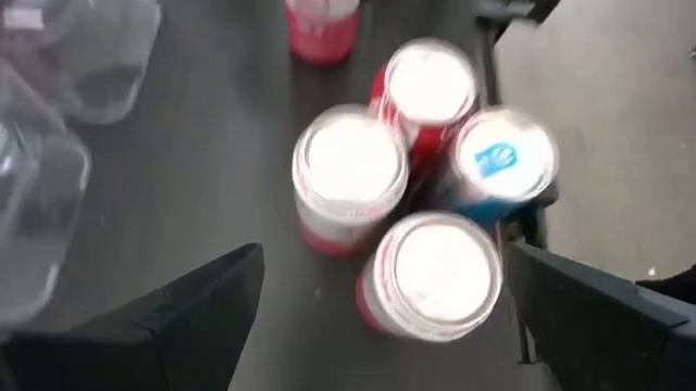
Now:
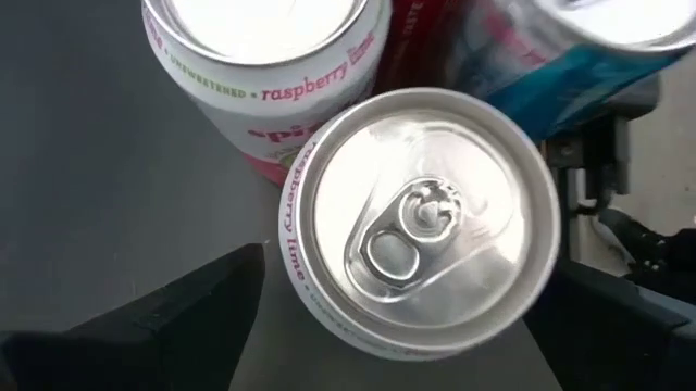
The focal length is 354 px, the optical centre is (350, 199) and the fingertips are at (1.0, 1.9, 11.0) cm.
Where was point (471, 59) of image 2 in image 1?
[445, 191]
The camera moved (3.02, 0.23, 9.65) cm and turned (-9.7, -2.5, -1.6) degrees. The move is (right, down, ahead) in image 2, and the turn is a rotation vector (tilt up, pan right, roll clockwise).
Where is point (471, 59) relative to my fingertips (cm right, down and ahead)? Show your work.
In image 1: (445, 191)
Lens distortion: small
With the camera's turn undone = (445, 191) rotated by (9.7, 2.5, 1.6) degrees = (465, 133)
Disparity in y = 133 − 59 = 74 px
Pixels from centre = 133 − 199 = -66 px
Depth = (focal length × move down − pixels from centre × move ahead) / disparity = (354 × 0.23 − (-66) × 9.65) / 74 = (81.42 − (-636.9)) / 74 = 718.32 / 74 = 9.7 cm
Right of the camera = (x − centre x) × depth / focal length = (471 − 350) × 9.7 / 354 = 3.3 cm
Down from the camera = (y − centre y) × depth / focal length = (59 − 199) × 9.7 / 354 = -3.8 cm
From the fingertips = (right, down, depth) − fingertips = (3.3, -3.8, 9.7) − (1.0, 1.9, 11.0) = (2.3, -5.7, -1.3) cm
Would closing now pinch that exact spot? no
